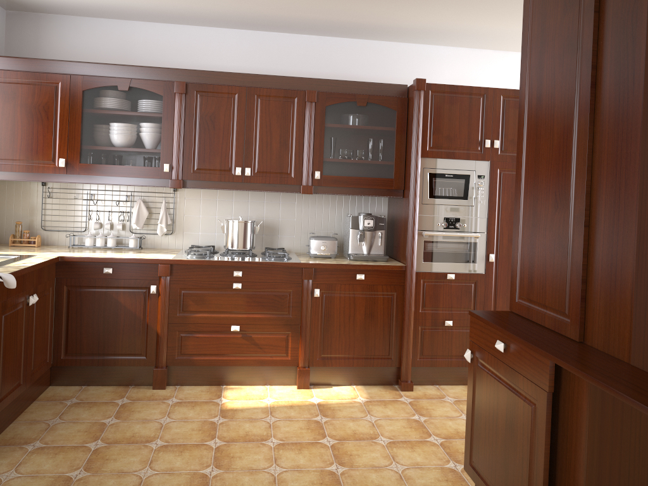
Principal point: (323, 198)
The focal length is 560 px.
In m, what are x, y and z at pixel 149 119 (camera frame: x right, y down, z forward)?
(-1.13, -0.51, 3.60)

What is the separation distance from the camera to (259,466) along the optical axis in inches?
101

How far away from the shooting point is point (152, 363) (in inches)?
138

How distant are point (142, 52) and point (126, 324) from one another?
1.93m

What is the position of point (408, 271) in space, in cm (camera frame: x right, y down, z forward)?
(55, 48, 365)

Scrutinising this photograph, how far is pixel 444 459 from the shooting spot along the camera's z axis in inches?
107

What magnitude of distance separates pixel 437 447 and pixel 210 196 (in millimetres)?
2290

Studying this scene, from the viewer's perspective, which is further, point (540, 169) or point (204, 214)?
point (204, 214)

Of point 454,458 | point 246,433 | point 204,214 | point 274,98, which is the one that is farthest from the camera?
point 204,214

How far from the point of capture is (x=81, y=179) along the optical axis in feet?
11.7

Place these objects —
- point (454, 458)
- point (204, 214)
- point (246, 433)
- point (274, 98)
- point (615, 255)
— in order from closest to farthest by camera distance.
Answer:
1. point (615, 255)
2. point (454, 458)
3. point (246, 433)
4. point (274, 98)
5. point (204, 214)

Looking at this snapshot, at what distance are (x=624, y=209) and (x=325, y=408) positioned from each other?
2.18m

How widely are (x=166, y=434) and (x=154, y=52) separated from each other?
8.49ft

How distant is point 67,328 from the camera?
11.3 feet

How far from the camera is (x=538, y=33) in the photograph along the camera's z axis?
2.21 m

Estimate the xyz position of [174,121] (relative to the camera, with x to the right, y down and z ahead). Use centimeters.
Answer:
(-97, -50, 361)

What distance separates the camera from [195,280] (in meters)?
3.53

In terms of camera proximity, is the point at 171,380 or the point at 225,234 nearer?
the point at 171,380

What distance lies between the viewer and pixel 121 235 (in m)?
4.03

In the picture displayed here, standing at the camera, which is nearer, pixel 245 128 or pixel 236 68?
pixel 245 128

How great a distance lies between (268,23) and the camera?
3.95 metres

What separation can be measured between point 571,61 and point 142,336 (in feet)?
9.38

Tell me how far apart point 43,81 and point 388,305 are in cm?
263
